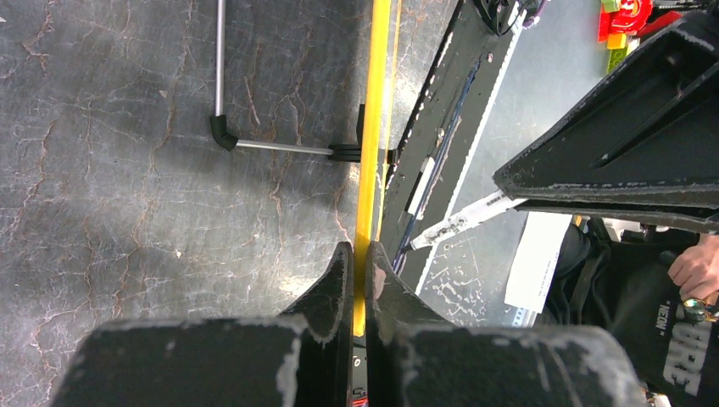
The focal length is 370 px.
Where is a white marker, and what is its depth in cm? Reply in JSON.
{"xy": [495, 203], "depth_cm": 16.0}
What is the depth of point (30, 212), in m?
0.20
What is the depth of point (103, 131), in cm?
21.0
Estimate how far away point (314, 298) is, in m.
0.09
